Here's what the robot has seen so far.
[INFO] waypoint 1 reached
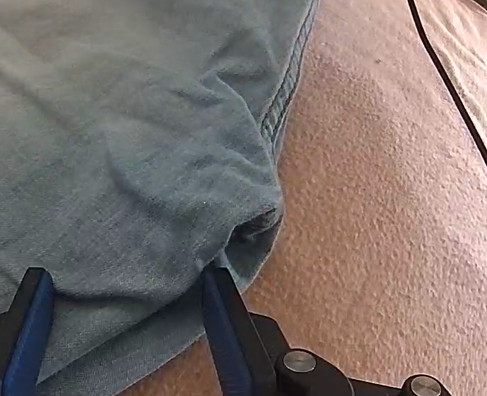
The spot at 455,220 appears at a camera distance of 7.3 inches.
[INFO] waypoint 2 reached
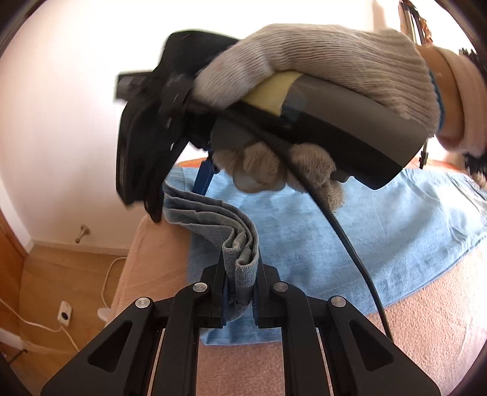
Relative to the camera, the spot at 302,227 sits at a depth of 9.0 inches.
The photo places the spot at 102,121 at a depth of 12.8 inches.
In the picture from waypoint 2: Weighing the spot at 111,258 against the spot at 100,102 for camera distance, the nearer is the spot at 100,102.
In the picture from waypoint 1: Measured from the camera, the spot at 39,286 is 3.6 inches away.
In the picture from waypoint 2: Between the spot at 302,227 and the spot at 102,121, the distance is 18.8 inches.
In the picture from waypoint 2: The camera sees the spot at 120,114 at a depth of 12.7 inches.
